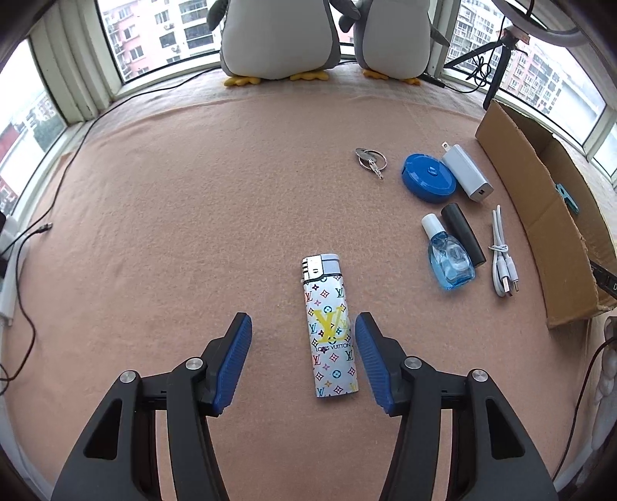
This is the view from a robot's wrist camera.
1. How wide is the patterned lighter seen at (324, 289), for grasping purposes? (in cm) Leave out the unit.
2.2
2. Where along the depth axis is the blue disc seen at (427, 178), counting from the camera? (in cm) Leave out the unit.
16.3
